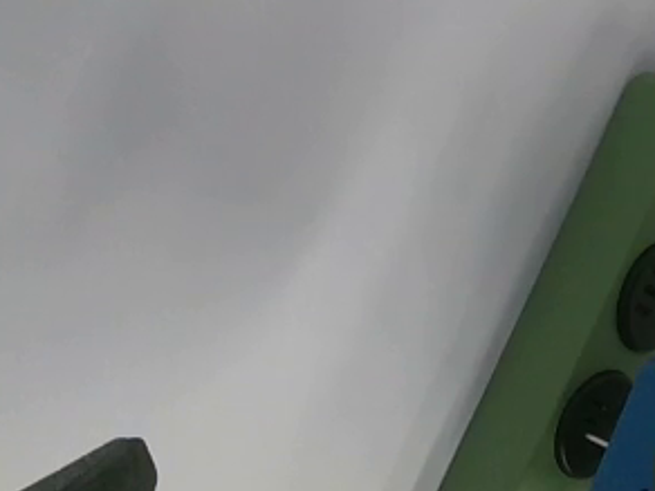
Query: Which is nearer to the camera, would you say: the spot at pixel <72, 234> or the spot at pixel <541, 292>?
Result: The spot at pixel <72, 234>
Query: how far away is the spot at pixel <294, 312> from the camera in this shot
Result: 22.2 cm
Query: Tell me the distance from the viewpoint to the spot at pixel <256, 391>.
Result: 22.2 cm
